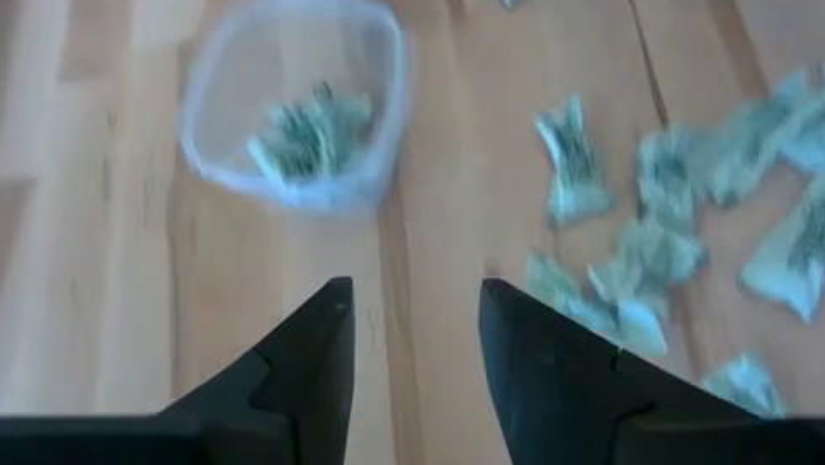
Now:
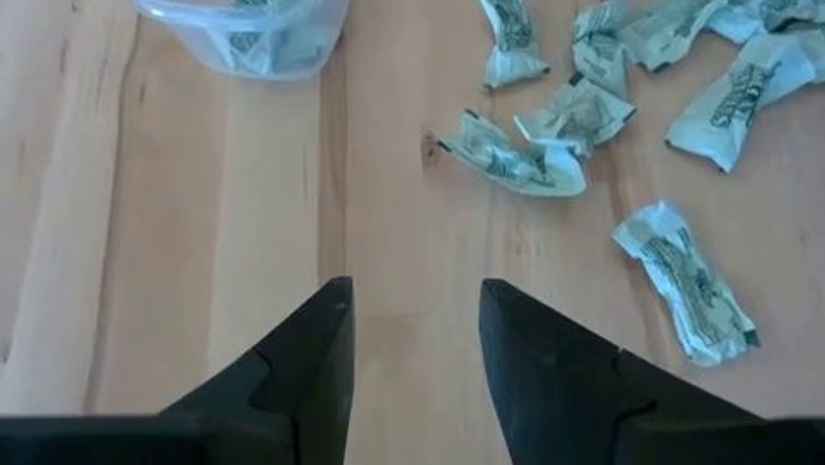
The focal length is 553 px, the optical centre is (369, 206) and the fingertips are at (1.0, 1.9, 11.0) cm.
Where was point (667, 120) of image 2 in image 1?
[740, 259]
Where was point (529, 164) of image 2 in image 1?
[605, 317]
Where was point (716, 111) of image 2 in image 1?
[792, 252]
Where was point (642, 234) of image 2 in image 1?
[724, 388]
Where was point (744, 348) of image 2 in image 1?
out of view
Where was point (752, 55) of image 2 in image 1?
out of view
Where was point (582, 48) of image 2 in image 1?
[648, 182]
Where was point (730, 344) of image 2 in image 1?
out of view
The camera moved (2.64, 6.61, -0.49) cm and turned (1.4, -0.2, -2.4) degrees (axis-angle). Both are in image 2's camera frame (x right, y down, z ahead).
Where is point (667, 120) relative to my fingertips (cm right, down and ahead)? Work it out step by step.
Match in image 1: (740, 259)
Lens distortion: small
Without the rotation = (740, 259) rotated by (-1.4, 0.2, 2.4) degrees = (741, 288)
Parallax in y = 288 - 120 = 168 px
Pixels from centre = 288 - 206 = 82 px
Depth = (focal length * move down - pixels from centre * move ahead) / parallax = (553 * 6.61 - 82 * (-0.49)) / 168 = (3655.33 - (-40.18)) / 168 = 3695.51 / 168 = 22.0 cm
Right of the camera ≈ 12.0 cm
Down from the camera ≈ -3.5 cm
From the fingertips = (right, down, depth) - fingertips = (12.0, -3.5, 22.0) - (1.0, 1.9, 11.0) = (11.0, -5.4, 11.0) cm
Would closing now pinch that exact spot? no
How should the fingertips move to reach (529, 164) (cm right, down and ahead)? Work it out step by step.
Match in image 1: (605, 317)
Lens distortion: small
Without the rotation = (605, 317) rotated by (-1.4, 0.2, 2.4) degrees = (603, 341)
Parallax in y = 341 - 164 = 177 px
Pixels from centre = 341 - 206 = 135 px
Depth = (focal length * move down - pixels from centre * move ahead) / parallax = (553 * 6.61 - 135 * (-0.49)) / 177 = (3655.33 - (-66.15)) / 177 = 3721.48 / 177 = 21.0 cm
Right of the camera = (x - centre x) * depth / focal length = (529 - 369) * 21.0 / 553 = 6.1 cm
Down from the camera = (y - centre y) * depth / focal length = (164 - 206) * 21.0 / 553 = -1.6 cm
From the fingertips = (right, down, depth) - fingertips = (6.1, -1.6, 21.0) - (1.0, 1.9, 11.0) = (5.1, -3.5, 10.0) cm
Would closing now pinch that exact spot? no
